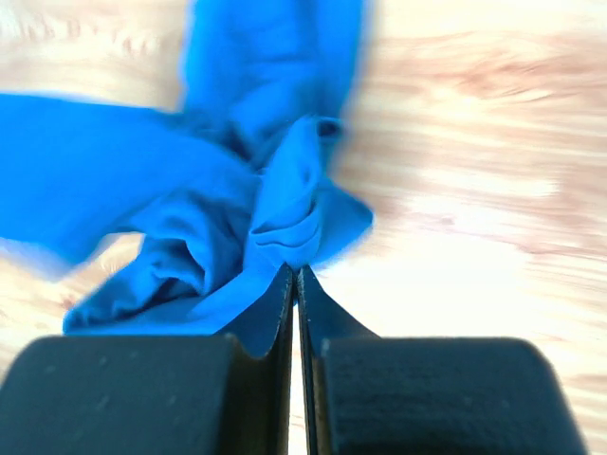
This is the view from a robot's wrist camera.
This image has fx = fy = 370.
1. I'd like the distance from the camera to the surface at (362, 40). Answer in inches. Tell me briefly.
The range from the camera to the surface at (362, 40) is 10.9 in.
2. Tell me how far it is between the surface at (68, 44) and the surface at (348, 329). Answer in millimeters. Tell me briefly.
The straight-line distance between the surface at (68, 44) and the surface at (348, 329) is 395 mm.
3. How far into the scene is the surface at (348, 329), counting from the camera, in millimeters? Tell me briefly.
Looking through the camera, the surface at (348, 329) is about 84 mm away.
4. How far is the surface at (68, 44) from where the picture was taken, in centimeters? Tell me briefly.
The surface at (68, 44) is at a depth of 34.1 cm.
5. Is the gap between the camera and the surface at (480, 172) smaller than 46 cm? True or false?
True.
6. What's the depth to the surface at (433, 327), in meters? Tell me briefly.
The estimated depth of the surface at (433, 327) from the camera is 0.287 m.
